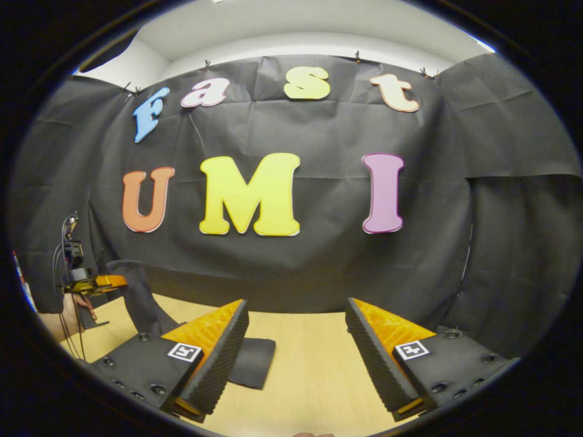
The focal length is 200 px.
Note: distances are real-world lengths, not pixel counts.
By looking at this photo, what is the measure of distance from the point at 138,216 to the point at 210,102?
0.626 metres

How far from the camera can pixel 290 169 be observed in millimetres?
635

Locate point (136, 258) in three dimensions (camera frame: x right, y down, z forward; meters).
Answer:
(-0.690, 0.196, 0.641)

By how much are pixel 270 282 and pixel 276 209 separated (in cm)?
29.4

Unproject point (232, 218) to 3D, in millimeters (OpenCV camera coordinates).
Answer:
(-201, -2, 638)

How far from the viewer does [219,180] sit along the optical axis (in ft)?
2.093

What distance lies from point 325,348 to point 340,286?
0.280m

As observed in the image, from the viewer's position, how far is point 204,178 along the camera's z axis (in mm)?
641

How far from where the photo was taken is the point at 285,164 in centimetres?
63.5

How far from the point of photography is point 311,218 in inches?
25.08

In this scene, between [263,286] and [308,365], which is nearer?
[308,365]

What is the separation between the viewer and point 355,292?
676 millimetres

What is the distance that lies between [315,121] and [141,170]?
759mm

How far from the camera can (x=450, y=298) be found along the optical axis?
621 mm

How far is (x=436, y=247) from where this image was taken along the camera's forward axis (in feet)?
2.096

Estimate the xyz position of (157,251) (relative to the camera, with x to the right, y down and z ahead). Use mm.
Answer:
(-547, 148, 645)

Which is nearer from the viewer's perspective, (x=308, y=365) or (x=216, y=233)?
(x=308, y=365)

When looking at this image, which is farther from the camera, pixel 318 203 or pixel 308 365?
pixel 318 203

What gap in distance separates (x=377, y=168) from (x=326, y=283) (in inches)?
19.89

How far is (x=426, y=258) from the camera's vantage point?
64.9 cm

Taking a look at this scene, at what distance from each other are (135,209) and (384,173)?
3.312 ft
